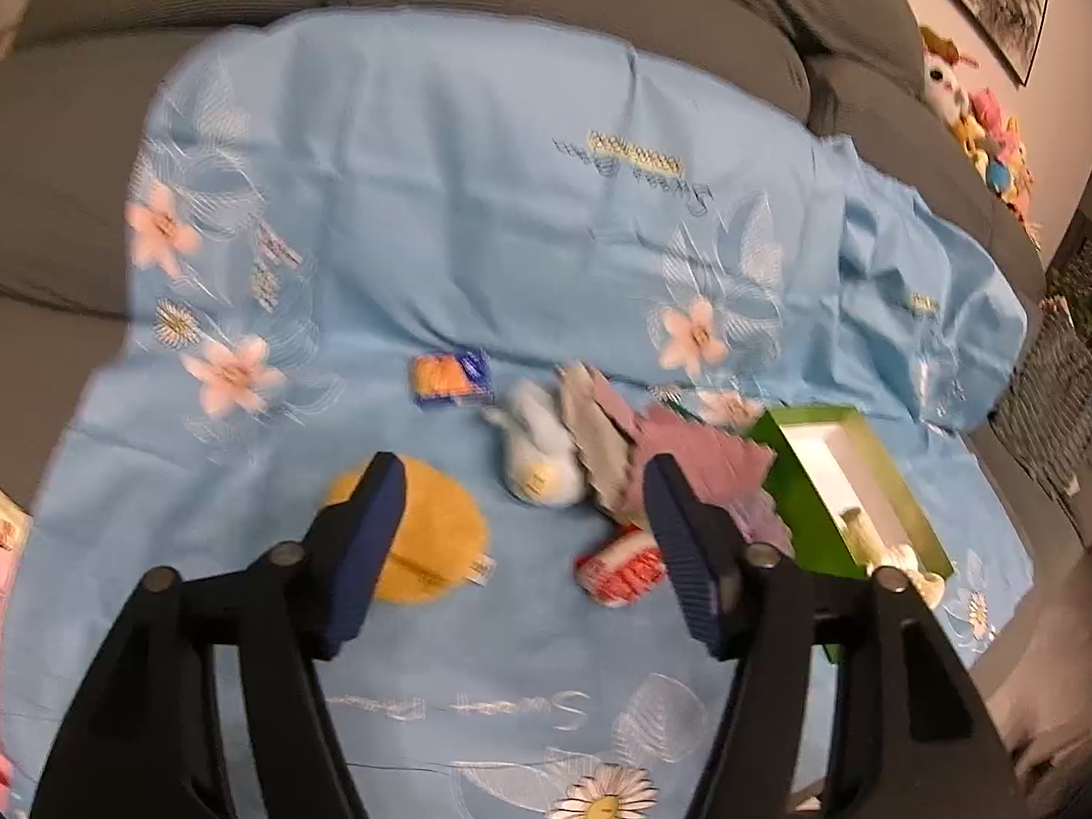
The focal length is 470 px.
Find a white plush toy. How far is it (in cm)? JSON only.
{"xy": [538, 448], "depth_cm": 35.9}
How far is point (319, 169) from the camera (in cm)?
39.8
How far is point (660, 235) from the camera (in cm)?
46.3
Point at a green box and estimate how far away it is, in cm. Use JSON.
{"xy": [866, 465], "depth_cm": 47.8}
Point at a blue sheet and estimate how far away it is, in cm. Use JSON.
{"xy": [381, 188], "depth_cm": 41.6}
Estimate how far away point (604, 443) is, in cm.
36.1
